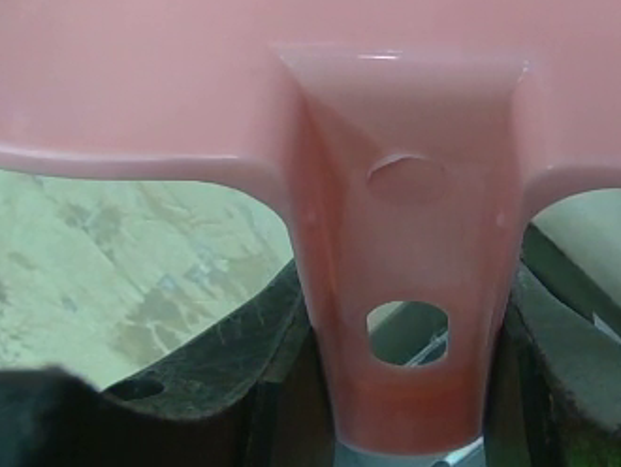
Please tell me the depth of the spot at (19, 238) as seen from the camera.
37.6 cm
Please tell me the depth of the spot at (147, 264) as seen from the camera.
36.8 cm
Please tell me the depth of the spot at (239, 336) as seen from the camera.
9.7 cm
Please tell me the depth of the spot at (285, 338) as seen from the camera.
9.8 cm
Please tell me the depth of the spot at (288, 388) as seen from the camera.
8.8 cm
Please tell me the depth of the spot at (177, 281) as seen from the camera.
36.9 cm
